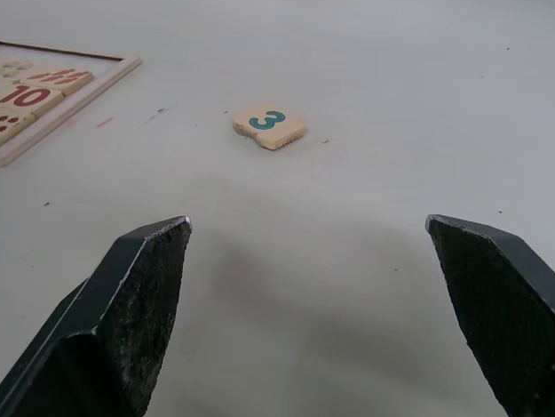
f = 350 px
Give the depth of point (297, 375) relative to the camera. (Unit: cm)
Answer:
Approx. 9.6 cm
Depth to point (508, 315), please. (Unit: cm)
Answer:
Approx. 6.7 cm
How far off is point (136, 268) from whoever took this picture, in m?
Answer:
Approx. 0.068 m
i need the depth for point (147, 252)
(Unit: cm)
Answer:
Approx. 7.3 cm
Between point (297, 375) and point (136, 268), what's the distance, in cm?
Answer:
Approx. 5.6 cm
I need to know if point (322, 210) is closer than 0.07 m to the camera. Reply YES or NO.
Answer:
NO
